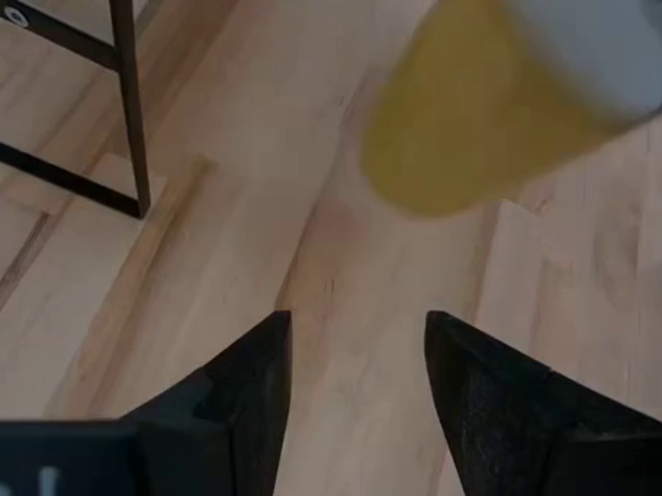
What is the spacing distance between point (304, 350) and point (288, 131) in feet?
0.510

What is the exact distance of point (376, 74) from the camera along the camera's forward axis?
0.380 m

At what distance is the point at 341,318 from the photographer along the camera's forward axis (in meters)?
0.311

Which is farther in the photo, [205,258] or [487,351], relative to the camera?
[205,258]

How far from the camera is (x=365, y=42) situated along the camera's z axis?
386 millimetres

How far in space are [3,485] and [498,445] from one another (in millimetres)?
65

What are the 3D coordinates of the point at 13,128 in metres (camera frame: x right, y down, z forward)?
(-0.193, -0.073, 0.282)

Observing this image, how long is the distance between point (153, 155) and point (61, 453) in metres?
0.296

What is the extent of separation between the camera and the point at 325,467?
0.919 ft

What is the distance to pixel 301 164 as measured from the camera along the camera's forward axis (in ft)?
1.098

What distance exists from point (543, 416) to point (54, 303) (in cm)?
27.1

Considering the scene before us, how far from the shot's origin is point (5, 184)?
0.270m

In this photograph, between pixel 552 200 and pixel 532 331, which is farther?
pixel 552 200

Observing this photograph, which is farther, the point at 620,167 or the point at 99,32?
the point at 620,167

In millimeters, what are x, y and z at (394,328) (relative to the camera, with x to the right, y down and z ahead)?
(43, 55, 320)

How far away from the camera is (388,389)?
1.005 ft

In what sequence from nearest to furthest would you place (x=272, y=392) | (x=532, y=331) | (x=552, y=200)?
(x=272, y=392), (x=532, y=331), (x=552, y=200)

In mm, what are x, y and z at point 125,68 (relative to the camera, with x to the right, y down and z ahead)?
(-74, -64, 167)

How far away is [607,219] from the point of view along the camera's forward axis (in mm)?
413

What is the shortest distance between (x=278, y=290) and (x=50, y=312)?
131 millimetres

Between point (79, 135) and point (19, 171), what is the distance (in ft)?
0.134

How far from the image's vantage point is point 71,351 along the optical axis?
256mm

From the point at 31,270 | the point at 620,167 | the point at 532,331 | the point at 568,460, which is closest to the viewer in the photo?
the point at 568,460
